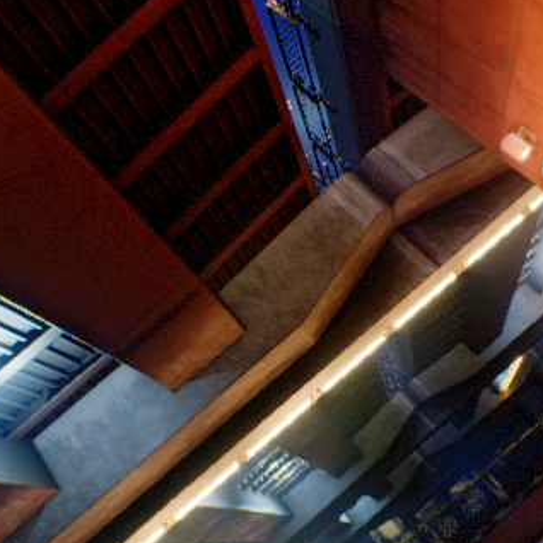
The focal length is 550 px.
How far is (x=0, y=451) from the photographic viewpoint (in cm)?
1121

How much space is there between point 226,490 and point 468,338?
16653mm

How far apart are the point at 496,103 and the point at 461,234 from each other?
4841mm

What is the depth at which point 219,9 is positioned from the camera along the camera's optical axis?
9260mm

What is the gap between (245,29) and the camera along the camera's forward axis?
372 inches

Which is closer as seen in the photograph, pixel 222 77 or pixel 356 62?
pixel 222 77

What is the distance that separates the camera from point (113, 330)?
31.4ft

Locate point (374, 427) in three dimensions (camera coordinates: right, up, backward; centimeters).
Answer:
(628, -955, -3168)

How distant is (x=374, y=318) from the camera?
1312 cm

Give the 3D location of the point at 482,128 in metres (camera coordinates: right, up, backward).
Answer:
(3.75, 2.44, -9.87)

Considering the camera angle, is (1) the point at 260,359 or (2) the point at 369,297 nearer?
(1) the point at 260,359

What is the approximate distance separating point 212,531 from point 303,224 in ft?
50.7

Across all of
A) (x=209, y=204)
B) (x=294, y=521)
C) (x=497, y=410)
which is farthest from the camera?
(x=497, y=410)

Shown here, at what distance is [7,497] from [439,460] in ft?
170

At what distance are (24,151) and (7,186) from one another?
0.49 meters

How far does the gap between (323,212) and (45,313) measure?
22.8 feet

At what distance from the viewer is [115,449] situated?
11923 mm

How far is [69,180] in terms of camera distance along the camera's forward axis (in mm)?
7182

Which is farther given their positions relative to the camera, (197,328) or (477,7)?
(197,328)

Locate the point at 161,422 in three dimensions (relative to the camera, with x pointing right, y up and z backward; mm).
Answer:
(-2417, -3405, -11914)

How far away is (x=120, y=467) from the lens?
1171cm

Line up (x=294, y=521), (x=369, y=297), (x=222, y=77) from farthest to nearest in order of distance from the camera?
(x=294, y=521) → (x=369, y=297) → (x=222, y=77)

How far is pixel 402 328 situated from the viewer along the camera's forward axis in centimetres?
2662
